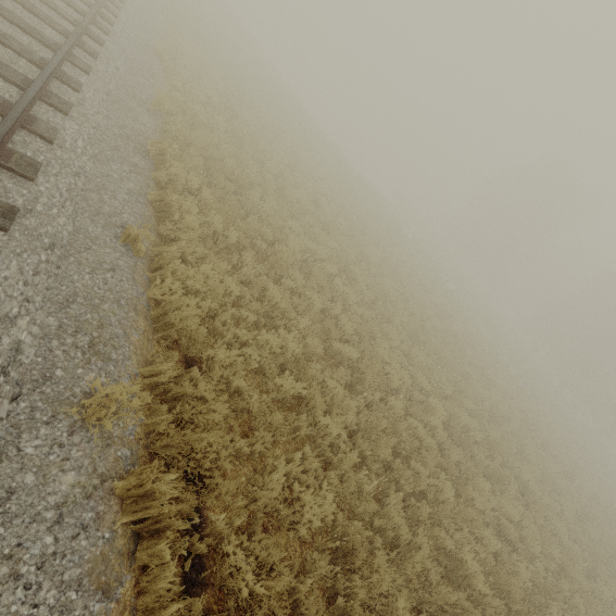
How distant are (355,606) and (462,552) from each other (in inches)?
145

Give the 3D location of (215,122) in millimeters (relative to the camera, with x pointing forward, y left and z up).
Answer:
(12183, 3197, 6514)

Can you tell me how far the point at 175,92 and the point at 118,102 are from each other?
13.6 ft

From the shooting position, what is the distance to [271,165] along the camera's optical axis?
1294cm

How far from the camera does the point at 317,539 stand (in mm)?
5130

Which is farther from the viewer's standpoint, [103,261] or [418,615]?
[418,615]

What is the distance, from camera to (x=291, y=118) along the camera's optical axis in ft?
81.8

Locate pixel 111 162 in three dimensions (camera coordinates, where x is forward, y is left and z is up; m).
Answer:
(6.29, 3.48, 2.60)

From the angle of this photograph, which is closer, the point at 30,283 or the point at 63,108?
the point at 30,283

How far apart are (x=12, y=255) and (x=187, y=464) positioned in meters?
2.95

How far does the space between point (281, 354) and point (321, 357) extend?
1640 millimetres

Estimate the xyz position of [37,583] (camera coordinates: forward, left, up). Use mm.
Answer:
(2614, 1922, -1966)

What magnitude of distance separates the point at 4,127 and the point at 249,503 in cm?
575

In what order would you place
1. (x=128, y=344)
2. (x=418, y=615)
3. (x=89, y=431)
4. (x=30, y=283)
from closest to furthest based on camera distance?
(x=89, y=431), (x=30, y=283), (x=128, y=344), (x=418, y=615)

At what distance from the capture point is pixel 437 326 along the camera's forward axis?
16538 millimetres

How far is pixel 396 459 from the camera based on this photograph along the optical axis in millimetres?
7360

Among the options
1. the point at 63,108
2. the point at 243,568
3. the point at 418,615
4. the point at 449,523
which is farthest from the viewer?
the point at 449,523

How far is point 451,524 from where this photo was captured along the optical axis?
668 centimetres

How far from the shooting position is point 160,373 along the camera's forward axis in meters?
4.51

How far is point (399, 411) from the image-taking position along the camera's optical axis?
27.4 feet

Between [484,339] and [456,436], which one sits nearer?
[456,436]
